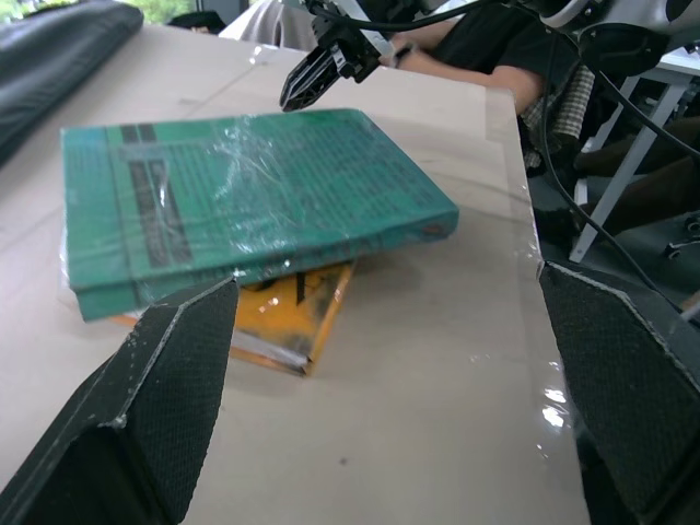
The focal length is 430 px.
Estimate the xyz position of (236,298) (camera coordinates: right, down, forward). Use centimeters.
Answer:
(-2.7, 0.8, 10.4)

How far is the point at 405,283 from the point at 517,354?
0.086 m

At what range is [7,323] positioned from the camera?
245 millimetres

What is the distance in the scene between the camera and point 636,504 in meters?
0.069

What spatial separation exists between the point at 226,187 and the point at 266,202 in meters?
0.031

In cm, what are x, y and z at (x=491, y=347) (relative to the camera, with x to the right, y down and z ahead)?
(8.7, 5.1, 26.5)

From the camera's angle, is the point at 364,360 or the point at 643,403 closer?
the point at 643,403

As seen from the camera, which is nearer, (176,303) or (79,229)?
(176,303)

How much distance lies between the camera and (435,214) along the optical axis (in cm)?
28.5

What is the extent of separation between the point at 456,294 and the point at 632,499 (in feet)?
0.752

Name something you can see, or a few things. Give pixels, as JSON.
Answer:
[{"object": "seated person", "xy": [481, 49]}]

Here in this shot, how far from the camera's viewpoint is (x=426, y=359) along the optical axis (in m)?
0.253

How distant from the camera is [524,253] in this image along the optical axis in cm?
34.5

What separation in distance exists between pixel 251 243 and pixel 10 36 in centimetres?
37.0

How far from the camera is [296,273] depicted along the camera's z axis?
0.271m

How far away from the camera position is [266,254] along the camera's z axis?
0.241 metres

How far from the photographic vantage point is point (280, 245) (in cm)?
24.7

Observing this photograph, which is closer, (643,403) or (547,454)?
(643,403)
